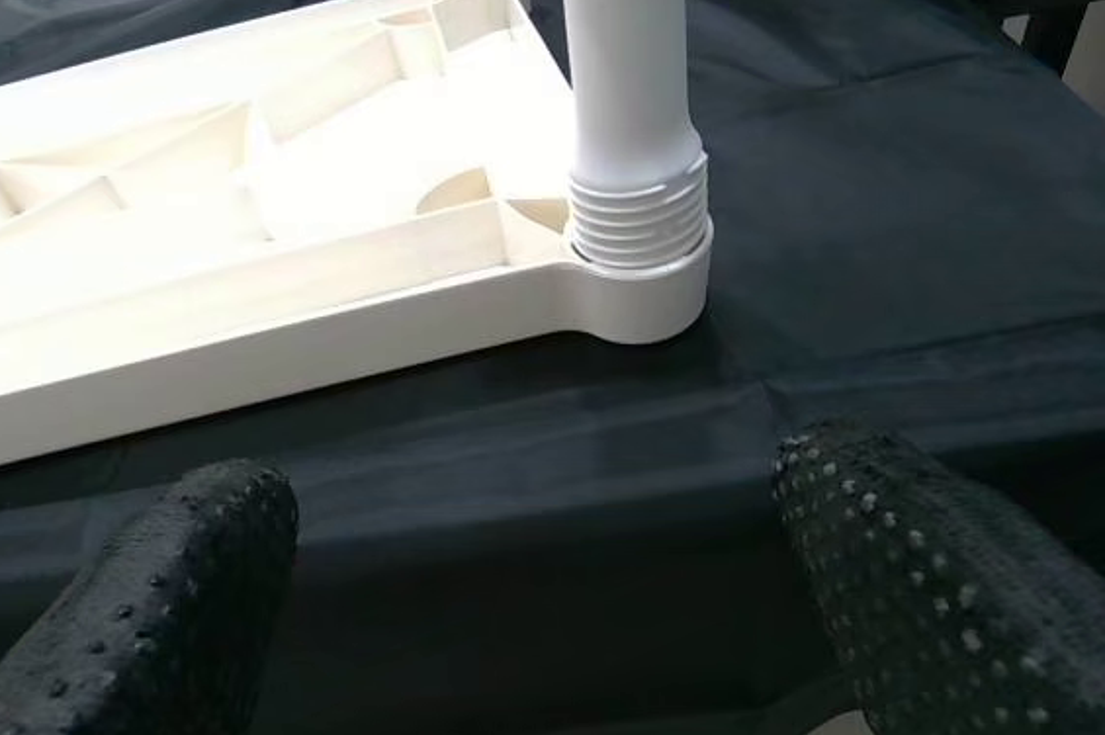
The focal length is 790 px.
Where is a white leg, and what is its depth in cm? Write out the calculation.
Position in the image: (638, 176)
Edge pixels: (577, 105), (686, 100)
Size in pixels = sqrt((686 - 577)^2 + (105 - 100)^2) = 109 px
Actual size: about 3.5 cm
Depth = focal length * actual size / size in pixels = 790 * 3.5 / 109 = 25.4 cm
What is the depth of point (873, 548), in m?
0.078
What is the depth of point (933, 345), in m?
0.294
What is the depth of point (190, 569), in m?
0.071
